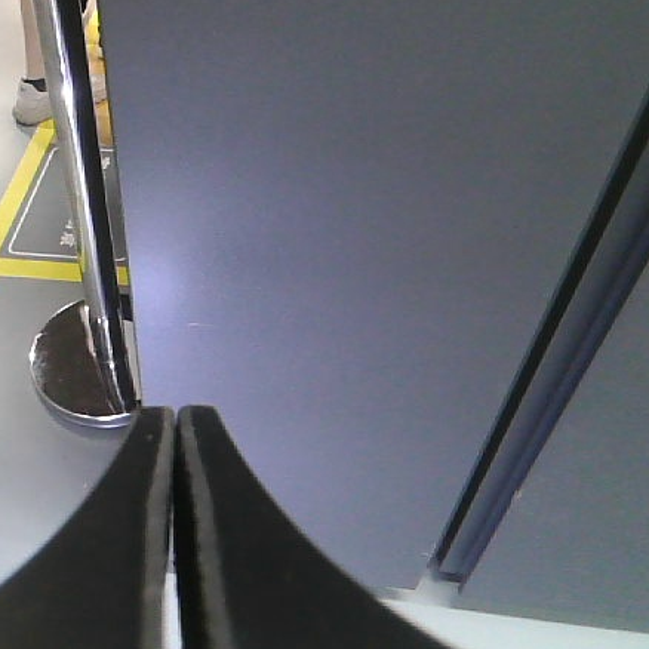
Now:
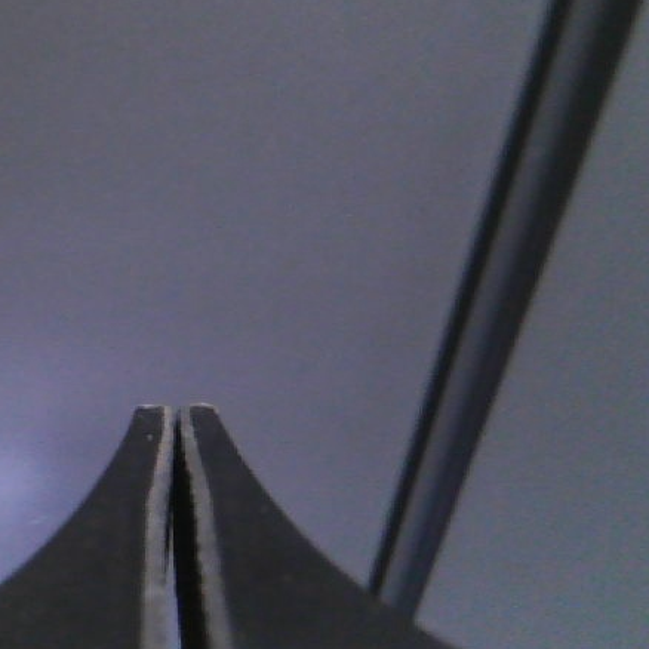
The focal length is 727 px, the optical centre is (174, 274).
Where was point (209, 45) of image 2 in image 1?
out of view
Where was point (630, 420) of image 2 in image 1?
out of view
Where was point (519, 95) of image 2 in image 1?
out of view
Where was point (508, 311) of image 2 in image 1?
out of view
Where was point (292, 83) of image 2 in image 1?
out of view
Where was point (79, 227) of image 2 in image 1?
[227, 45]
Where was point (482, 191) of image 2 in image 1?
out of view
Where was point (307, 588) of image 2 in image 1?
on the gripper
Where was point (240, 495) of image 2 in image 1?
on the gripper
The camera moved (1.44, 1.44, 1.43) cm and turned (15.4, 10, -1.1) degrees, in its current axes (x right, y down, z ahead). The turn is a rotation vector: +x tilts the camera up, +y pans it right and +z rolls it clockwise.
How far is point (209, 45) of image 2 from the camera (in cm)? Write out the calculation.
Same point in image 1: out of view, so can't triangulate
Estimated depth ≈ 45.5 cm
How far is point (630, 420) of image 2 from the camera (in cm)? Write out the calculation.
Same point in image 1: out of view, so can't triangulate
Estimated depth ≈ 60.3 cm
